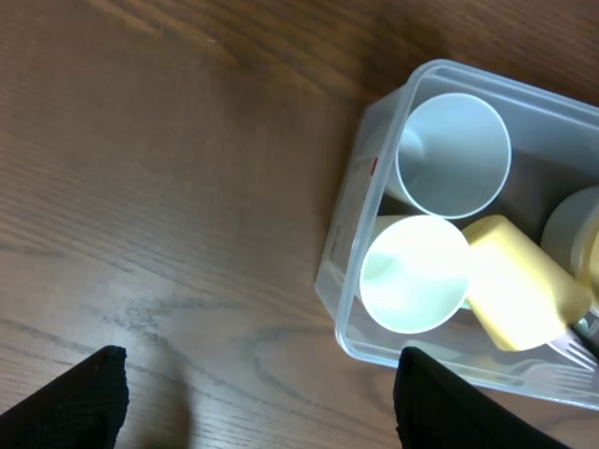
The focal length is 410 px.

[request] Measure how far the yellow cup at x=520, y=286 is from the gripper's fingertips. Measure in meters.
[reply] 0.260 meters.
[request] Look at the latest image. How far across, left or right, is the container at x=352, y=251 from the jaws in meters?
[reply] 0.058 meters to the right.
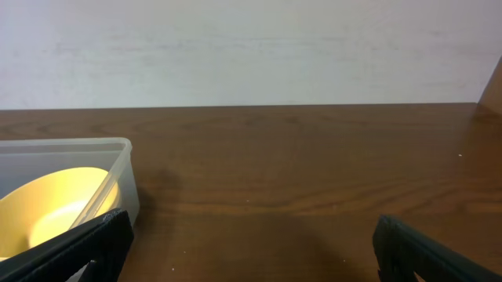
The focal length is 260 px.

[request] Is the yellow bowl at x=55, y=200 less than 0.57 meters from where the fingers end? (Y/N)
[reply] Y.
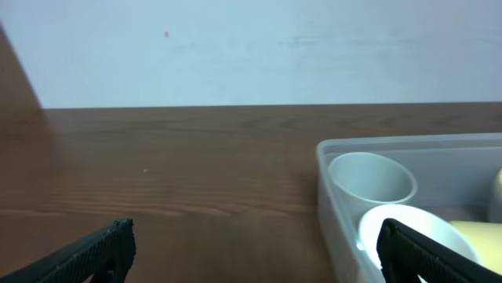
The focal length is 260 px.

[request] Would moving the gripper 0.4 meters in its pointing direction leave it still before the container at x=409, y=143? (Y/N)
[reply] N.
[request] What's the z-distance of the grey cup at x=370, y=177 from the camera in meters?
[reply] 0.282 meters.
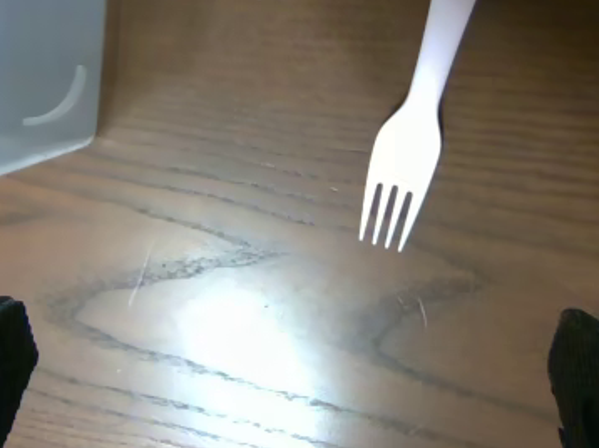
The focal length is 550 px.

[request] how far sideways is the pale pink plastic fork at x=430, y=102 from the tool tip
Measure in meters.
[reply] 0.057 meters to the right.
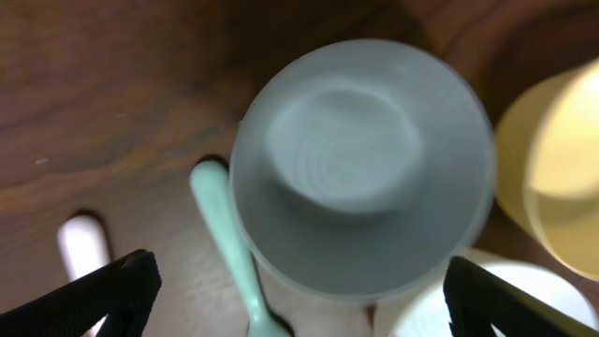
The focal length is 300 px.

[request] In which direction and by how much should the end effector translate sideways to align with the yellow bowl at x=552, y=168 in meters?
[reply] 0.161 meters to the right.
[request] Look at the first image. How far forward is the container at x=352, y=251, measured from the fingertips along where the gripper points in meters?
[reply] 0.144 meters.
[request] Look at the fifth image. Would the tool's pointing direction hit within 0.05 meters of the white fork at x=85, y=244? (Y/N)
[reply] N.
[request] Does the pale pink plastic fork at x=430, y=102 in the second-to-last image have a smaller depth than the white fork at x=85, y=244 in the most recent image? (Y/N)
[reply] N.
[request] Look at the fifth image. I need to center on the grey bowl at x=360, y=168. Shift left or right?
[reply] Right.
